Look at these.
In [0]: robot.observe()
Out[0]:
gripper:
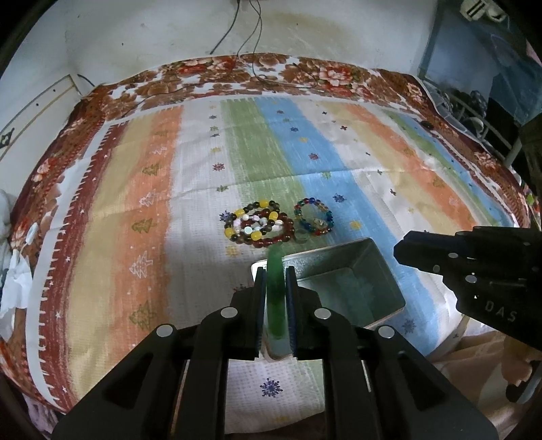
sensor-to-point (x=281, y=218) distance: 309 millimetres
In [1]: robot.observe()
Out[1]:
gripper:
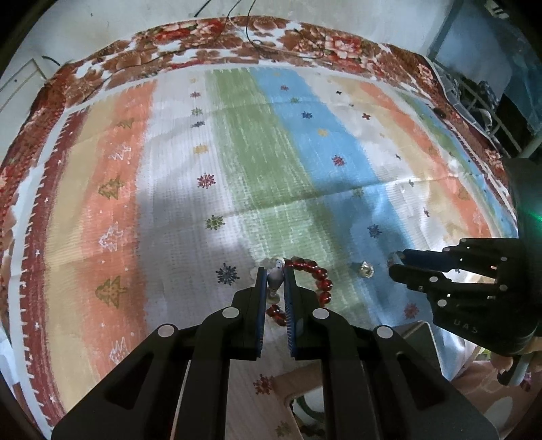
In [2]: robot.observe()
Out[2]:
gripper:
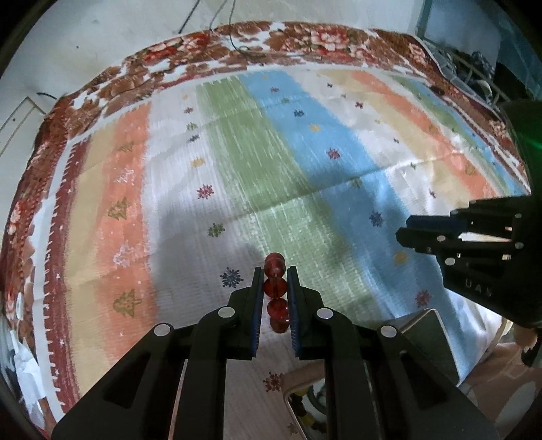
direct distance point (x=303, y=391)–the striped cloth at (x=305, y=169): 265 millimetres
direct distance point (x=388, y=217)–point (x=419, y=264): 75 millimetres
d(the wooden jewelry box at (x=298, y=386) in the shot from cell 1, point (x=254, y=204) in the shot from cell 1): 190 millimetres
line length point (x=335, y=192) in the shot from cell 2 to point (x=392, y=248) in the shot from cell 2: 103 millimetres
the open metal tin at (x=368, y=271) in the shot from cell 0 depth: 223 millimetres
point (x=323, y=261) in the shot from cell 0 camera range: 228 millimetres
